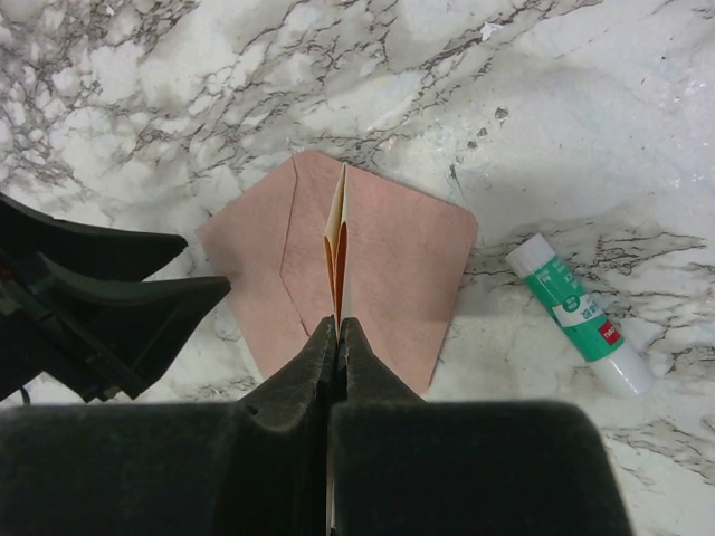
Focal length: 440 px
[INFO] the small white cap at pixel (534,251) span across: 0.5 inches
[INFO] the envelope at pixel (408,239) camera distance: 9.6 inches
[INFO] object length the small white cap at pixel (534,251): 0.7 inches
[INFO] the envelope at pixel (408,239) / the small white cap at pixel (534,251) distance: 2.8 inches
